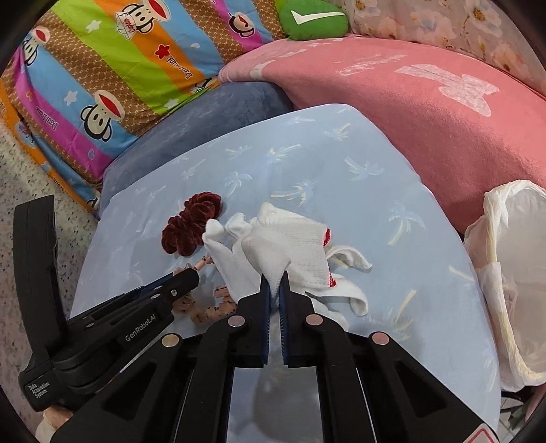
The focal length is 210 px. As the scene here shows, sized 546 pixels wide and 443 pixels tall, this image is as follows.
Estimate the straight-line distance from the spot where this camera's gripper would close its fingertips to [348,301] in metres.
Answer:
0.066

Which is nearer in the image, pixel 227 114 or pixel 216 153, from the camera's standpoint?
pixel 216 153

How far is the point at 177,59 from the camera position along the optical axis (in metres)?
0.587

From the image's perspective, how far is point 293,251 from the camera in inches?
5.22

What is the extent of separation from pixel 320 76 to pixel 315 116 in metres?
0.163

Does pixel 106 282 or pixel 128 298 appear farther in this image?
pixel 106 282

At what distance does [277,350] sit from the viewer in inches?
5.82

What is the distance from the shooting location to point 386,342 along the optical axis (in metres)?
0.062

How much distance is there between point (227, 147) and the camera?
35.0cm

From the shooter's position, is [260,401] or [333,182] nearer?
[260,401]

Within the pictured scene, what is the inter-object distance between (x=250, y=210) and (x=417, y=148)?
0.305m

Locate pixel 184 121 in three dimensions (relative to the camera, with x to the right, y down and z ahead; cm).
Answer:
(-30.7, -36.7, 61.0)

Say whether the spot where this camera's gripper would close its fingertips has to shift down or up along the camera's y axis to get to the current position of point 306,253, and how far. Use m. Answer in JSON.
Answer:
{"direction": "up", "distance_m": 0.021}

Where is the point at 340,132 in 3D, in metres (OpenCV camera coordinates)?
(0.098, -0.143, 0.280)

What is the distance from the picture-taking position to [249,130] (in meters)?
0.365

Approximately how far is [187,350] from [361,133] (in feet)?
1.036

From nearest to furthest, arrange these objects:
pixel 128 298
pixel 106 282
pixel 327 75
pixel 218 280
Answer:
pixel 128 298 < pixel 218 280 < pixel 106 282 < pixel 327 75

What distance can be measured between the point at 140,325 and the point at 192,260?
0.152 m

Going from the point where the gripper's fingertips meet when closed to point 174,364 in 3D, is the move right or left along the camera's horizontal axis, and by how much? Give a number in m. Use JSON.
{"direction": "left", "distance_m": 0.034}

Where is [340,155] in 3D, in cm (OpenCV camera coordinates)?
(8.5, -9.4, 25.1)

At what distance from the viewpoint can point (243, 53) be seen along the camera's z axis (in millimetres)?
734

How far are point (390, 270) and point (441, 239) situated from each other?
63mm

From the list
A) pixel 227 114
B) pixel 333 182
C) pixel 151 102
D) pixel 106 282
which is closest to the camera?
pixel 333 182

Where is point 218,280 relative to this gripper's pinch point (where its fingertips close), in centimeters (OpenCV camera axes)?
(-5.8, 1.5, 7.4)

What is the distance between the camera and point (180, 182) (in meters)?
0.338

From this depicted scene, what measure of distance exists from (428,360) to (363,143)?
0.261m

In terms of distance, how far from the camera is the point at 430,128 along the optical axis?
239mm
